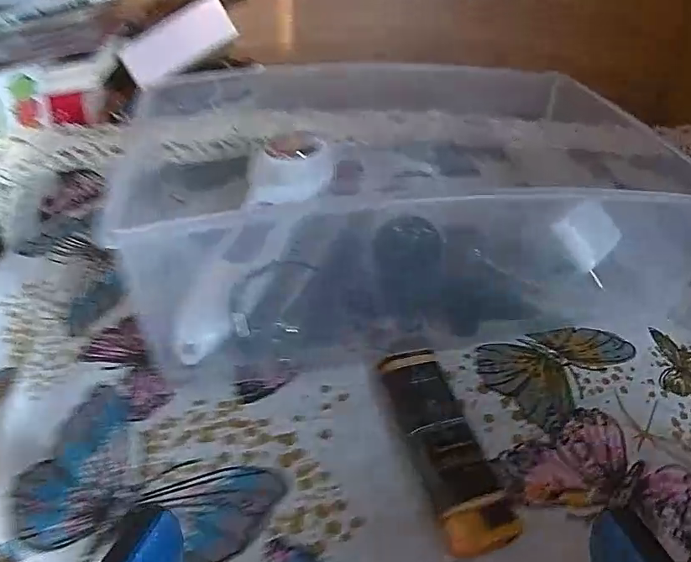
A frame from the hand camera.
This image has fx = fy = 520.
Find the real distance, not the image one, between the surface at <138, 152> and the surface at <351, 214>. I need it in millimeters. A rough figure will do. 95
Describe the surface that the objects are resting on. They are on a white cloth printed with colourful butterflies.
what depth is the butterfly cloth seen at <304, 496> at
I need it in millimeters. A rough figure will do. 149
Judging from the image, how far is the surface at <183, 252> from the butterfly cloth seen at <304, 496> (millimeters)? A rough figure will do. 82
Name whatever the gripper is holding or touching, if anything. nothing
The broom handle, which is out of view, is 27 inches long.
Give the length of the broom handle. 27 inches
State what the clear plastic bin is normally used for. storing things
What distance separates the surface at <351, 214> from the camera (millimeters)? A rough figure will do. 148
